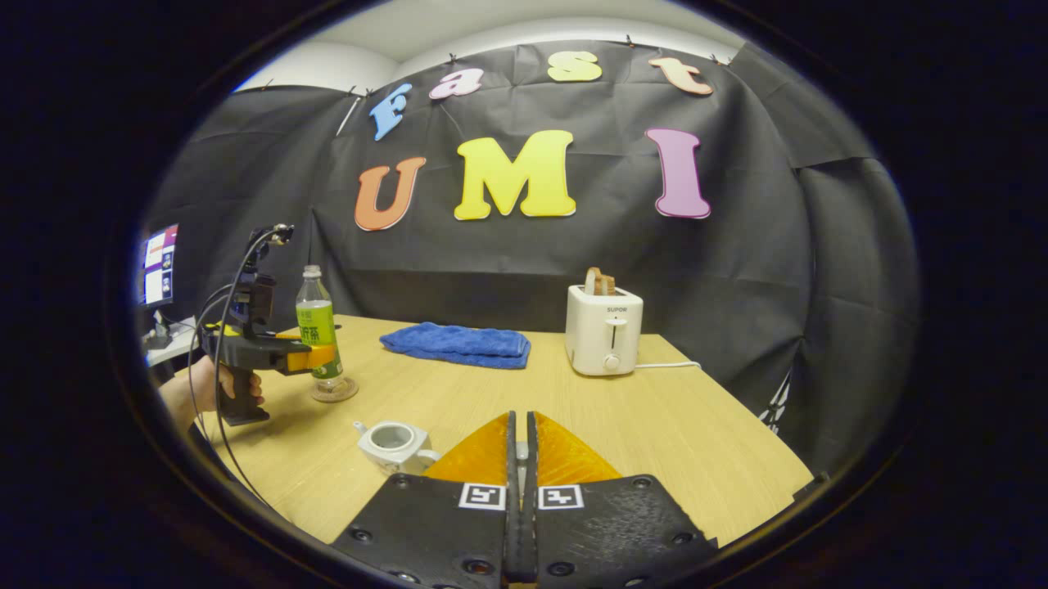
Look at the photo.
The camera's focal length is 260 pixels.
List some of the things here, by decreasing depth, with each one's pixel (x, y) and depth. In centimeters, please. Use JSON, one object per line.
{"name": "orange letter", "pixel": [367, 216], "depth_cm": 79.2}
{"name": "yellow letter", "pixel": [539, 163], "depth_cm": 64.3}
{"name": "blue towel", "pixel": [486, 348], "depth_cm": 55.9}
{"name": "purple letter", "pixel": [681, 197], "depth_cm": 52.8}
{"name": "white toaster", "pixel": [603, 332], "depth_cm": 44.7}
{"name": "round coaster", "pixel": [346, 388], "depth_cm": 35.2}

